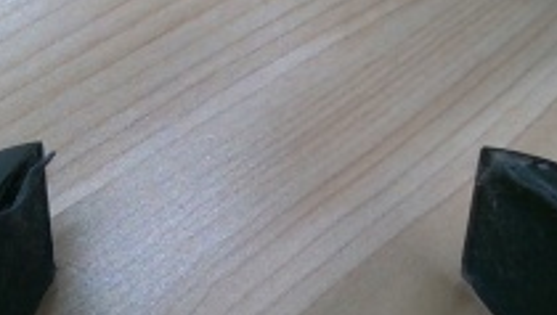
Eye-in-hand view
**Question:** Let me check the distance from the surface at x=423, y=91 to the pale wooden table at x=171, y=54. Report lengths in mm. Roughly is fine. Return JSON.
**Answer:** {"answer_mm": 56}

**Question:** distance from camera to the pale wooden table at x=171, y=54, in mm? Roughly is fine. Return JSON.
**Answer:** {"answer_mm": 126}

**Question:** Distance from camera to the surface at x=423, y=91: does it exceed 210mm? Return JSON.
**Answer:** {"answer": false}

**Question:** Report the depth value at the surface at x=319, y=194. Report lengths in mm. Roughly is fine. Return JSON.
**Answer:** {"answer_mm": 116}

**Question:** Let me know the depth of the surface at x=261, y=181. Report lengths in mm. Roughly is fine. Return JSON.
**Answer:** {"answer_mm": 115}

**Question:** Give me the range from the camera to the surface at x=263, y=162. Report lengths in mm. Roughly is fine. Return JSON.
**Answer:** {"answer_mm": 117}

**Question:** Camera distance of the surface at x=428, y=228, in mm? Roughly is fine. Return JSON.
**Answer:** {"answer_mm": 116}

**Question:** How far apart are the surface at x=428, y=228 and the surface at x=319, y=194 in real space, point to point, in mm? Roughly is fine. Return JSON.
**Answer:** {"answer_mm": 22}

